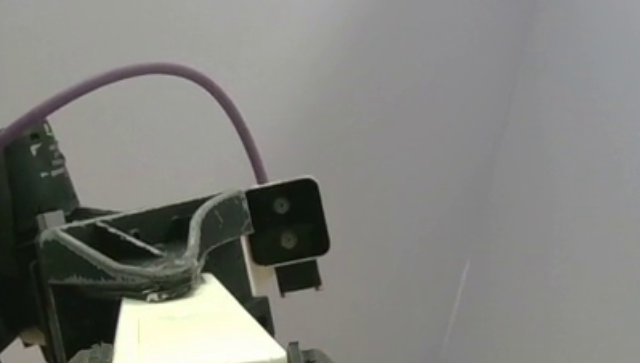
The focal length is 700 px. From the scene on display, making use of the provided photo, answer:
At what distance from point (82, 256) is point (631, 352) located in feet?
2.343

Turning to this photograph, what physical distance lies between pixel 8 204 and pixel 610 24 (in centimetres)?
74.7

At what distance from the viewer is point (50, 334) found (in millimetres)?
285

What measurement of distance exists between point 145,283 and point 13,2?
54.6 centimetres

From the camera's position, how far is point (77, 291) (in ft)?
0.827

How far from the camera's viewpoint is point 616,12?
0.863 m

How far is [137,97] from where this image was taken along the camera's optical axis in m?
0.731

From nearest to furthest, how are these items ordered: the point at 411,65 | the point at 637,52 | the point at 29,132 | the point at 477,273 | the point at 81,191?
the point at 29,132, the point at 81,191, the point at 637,52, the point at 411,65, the point at 477,273

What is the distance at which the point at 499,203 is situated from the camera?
984 millimetres

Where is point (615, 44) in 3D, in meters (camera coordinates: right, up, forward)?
(0.331, 0.155, 0.861)

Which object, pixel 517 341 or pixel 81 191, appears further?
pixel 517 341

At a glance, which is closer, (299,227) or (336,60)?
(299,227)

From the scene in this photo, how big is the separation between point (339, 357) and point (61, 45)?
1.754 feet

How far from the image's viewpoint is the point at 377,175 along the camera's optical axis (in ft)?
3.000

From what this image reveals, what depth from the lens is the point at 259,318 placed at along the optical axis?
0.321 meters

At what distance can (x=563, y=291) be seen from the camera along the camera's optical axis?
0.880 meters

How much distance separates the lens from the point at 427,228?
974 mm

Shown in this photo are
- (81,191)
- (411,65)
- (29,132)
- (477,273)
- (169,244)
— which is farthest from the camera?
(477,273)

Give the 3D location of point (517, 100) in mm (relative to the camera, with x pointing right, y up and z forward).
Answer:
(255, 106, 979)

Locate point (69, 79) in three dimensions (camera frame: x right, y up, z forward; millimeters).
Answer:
(-257, 105, 690)

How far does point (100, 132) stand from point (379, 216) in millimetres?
385

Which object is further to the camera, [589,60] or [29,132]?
[589,60]

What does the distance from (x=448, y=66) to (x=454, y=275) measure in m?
0.291
